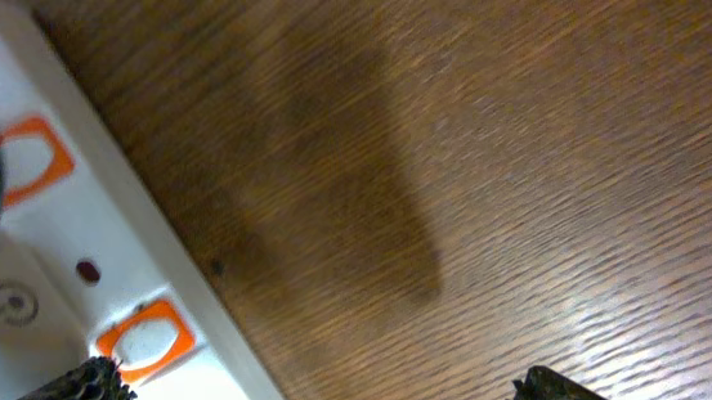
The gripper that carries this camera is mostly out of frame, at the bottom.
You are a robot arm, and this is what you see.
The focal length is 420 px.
Seen from the gripper's frame, the fingertips reach the white elongated power strip at x=35, y=314 by moving 6.5 cm left, 1.5 cm up and 0.5 cm forward.
